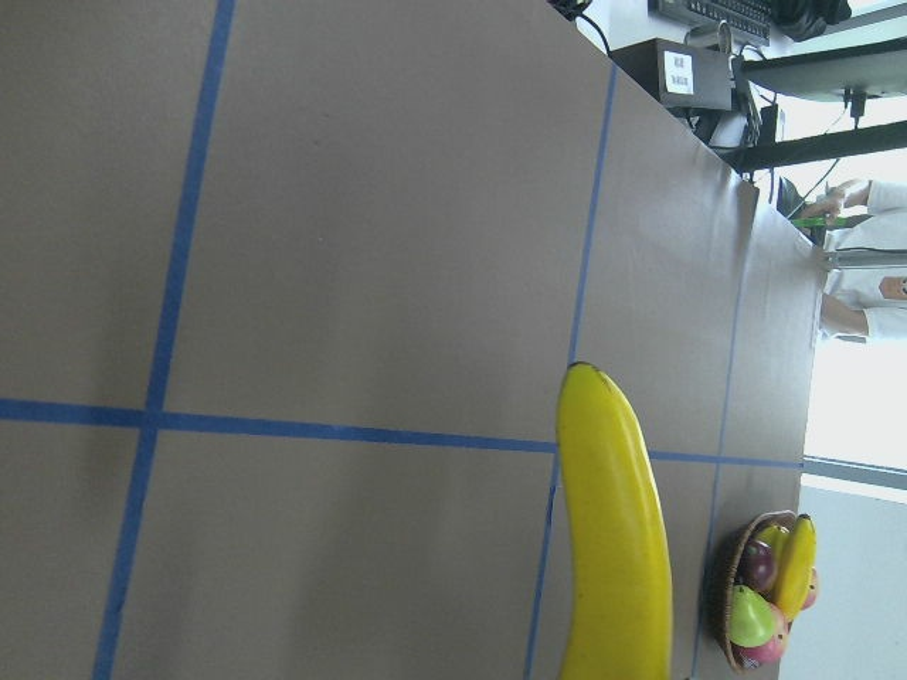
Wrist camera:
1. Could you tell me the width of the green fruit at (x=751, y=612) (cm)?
5.9 centimeters
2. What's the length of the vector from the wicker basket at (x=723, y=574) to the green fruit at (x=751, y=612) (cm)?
6.1 centimeters
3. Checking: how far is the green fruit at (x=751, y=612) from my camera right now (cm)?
87.1 centimeters
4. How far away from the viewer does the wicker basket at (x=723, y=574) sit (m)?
0.917 meters
